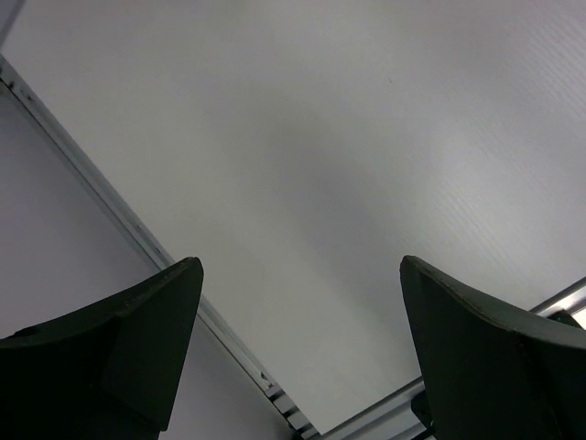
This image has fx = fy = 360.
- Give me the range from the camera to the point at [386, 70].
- Around 14.3 in.
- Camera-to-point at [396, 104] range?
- Around 14.5 in.
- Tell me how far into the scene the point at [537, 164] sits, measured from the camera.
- Around 13.4 in.
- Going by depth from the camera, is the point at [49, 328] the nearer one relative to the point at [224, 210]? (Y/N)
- Y.
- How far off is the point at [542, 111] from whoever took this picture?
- Around 13.0 in.
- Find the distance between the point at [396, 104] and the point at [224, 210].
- Around 9.2 in.
